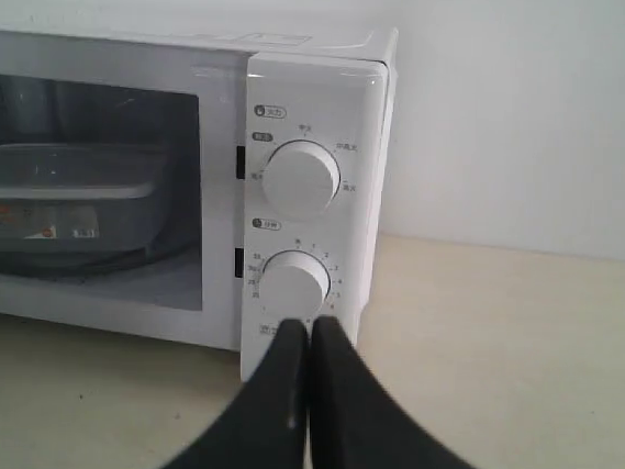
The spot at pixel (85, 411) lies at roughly 16 inches from the camera.
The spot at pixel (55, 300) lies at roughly 18 inches from the camera.
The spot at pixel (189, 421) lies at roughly 16 inches from the camera.
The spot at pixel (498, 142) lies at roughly 25 inches from the camera.
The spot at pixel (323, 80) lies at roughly 12 inches from the camera.
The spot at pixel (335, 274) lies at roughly 14 inches from the camera.
